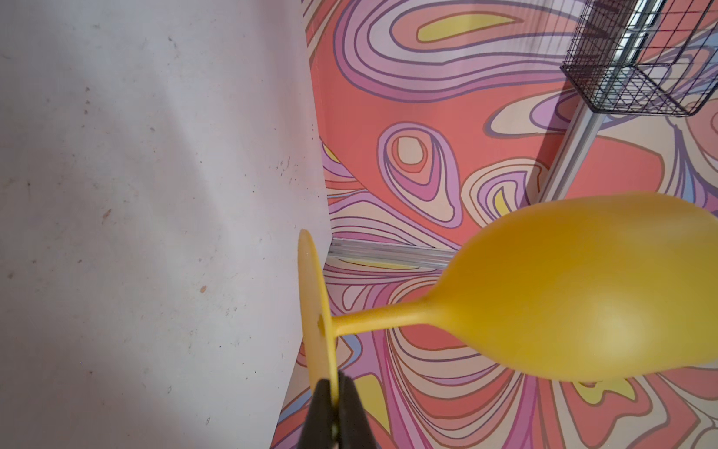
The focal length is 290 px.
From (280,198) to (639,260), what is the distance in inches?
14.23

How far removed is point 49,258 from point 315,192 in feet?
1.463

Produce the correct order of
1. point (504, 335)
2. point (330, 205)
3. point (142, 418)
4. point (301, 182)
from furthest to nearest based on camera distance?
point (330, 205), point (301, 182), point (142, 418), point (504, 335)

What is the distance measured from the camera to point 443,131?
57.9 cm

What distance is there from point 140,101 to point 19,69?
0.063 m

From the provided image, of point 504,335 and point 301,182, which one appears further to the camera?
point 301,182

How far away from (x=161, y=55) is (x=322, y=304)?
206 millimetres

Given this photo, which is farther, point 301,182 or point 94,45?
point 301,182

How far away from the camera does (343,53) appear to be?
0.508 m

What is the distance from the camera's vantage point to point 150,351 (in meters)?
0.197

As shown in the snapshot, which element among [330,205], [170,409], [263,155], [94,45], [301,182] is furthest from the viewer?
[330,205]

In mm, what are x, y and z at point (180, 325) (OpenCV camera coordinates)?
(-148, 78, 226)

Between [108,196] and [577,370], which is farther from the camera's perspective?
[108,196]

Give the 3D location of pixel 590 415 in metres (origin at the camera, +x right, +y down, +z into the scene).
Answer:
(0.379, 0.296, 0.521)

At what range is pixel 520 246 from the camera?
128mm

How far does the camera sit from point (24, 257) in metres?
0.122

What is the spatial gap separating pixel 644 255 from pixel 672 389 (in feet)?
2.145

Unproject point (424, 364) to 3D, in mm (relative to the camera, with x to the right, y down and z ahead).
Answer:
(124, 255, 582)

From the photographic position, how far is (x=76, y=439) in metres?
0.149

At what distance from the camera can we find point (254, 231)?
1.105 ft

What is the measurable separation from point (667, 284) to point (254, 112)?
335 millimetres

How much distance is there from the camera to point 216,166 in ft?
0.851

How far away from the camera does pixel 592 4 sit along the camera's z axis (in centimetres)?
44.5
